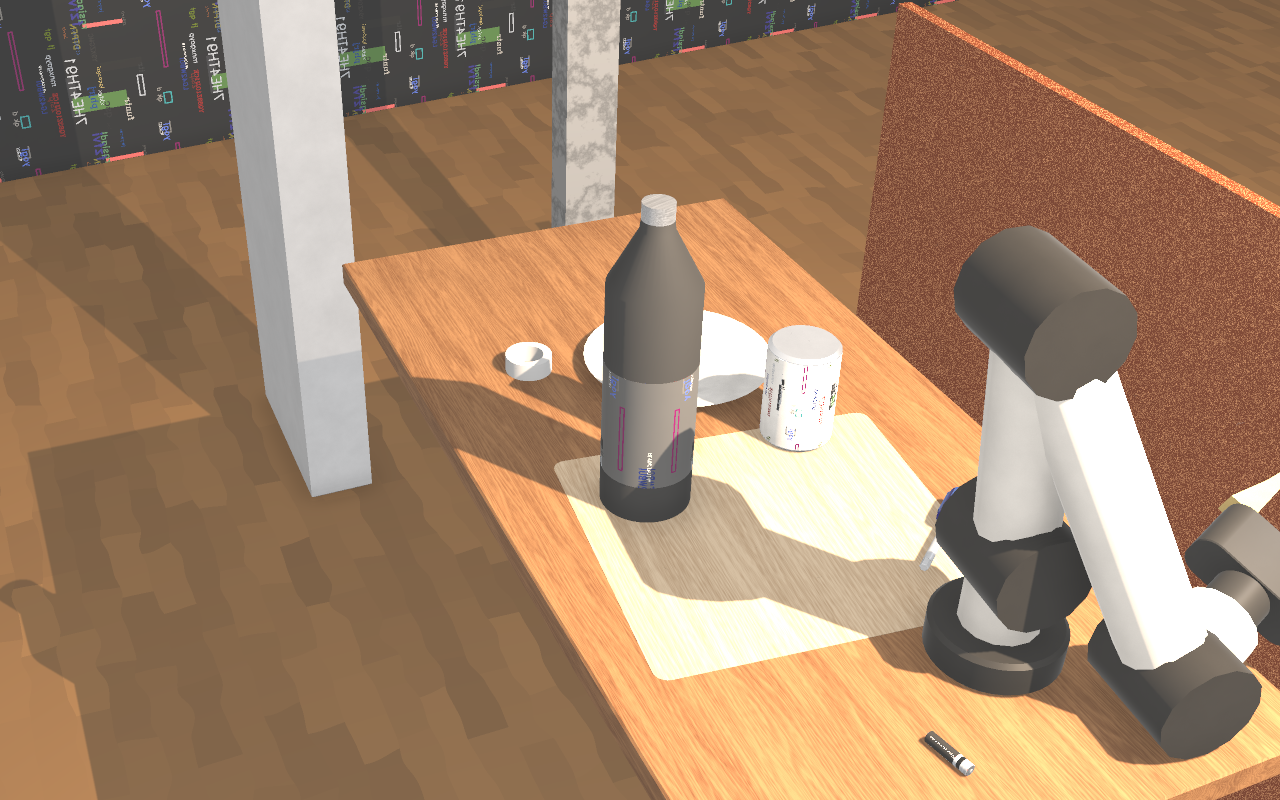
I'm wondering how far the battery at (949, 753) is from the bottle at (650, 370).
1: 0.41 m
2: 0.59 m
-> 1
How far is the bottle at (650, 370) from where the picture was taken?
1: 0.70 m
2: 0.38 m
3: 2.36 m
4: 1.29 m
-> 4
Tell me the distance from the camera to pixel (1247, 134).
1: 2.09 m
2: 4.16 m
-> 2
What's the straight distance from the can at (800, 387) over to pixel (1093, 614)?
1: 0.53 m
2: 0.35 m
-> 2
how much deeper in the frame is pixel (401, 77) than the battery at (949, 753)
1: 2.91 m
2: 5.55 m
-> 1
